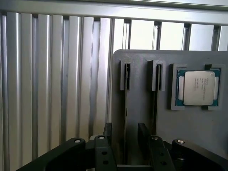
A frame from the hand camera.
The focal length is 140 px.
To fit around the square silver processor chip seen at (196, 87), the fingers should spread 0.04 meters.
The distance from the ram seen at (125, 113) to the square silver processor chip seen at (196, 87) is 0.09 meters.
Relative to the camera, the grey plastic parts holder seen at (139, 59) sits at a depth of 0.18 meters.
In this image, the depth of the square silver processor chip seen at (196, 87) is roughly 0.17 meters.
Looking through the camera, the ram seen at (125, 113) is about 0.18 meters away.
